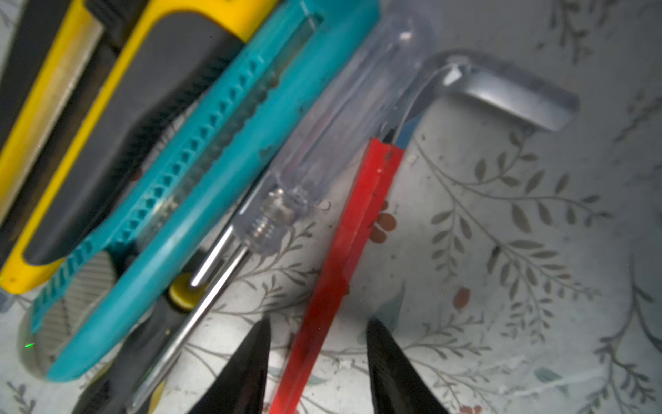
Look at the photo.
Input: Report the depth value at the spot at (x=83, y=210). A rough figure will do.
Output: Approximately 7cm.
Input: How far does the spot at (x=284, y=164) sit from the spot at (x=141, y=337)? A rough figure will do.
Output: Estimated: 8cm.
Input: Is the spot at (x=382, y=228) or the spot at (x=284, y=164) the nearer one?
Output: That would be the spot at (x=284, y=164).
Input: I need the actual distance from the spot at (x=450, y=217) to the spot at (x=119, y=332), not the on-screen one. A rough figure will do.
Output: approx 11cm
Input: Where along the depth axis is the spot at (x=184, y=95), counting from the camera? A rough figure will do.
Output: I'd estimate 6cm.
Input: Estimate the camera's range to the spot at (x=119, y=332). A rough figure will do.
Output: I'd say 7cm.
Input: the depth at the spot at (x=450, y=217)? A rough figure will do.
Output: 8cm or so.
